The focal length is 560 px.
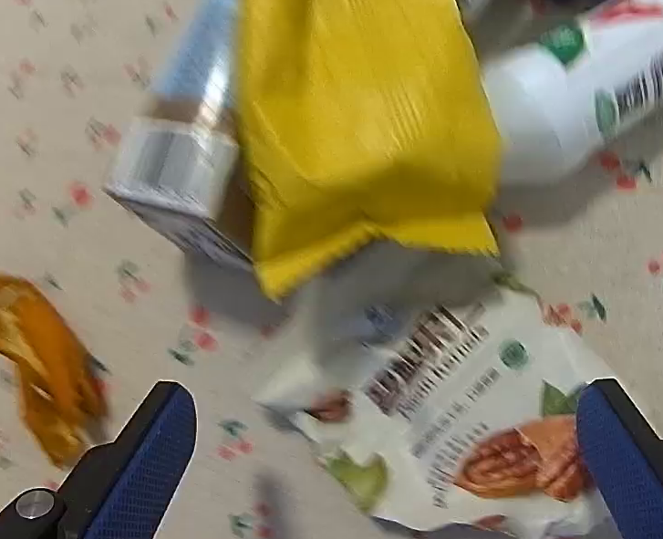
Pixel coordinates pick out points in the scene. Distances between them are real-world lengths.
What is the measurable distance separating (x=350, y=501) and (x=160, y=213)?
92 millimetres

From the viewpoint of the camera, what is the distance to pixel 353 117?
118 mm

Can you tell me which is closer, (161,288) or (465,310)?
(465,310)

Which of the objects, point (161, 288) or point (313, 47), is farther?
point (161, 288)

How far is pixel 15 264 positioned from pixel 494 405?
0.596ft

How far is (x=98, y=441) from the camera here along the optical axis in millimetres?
170

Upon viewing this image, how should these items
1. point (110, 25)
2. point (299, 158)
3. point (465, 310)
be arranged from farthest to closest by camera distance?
point (110, 25)
point (465, 310)
point (299, 158)

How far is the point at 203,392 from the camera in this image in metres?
0.166

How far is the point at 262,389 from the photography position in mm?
161

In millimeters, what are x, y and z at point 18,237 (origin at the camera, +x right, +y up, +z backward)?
(-126, 11, -201)

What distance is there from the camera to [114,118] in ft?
0.676

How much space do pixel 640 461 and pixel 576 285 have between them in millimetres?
77

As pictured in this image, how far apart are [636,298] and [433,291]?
0.197 ft

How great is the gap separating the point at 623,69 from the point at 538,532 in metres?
0.121

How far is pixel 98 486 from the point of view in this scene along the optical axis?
8.1 cm

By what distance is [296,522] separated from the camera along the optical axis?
0.149 meters

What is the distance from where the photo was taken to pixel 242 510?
0.154 m

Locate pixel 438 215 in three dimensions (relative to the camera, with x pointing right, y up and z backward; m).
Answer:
(0.024, 0.012, -0.125)

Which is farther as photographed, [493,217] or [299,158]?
[493,217]

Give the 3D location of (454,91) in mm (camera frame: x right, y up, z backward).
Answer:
(28, 40, -121)

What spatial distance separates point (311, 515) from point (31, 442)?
10.5 cm

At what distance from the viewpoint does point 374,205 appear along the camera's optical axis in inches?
4.73

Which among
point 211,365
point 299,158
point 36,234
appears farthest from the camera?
point 36,234
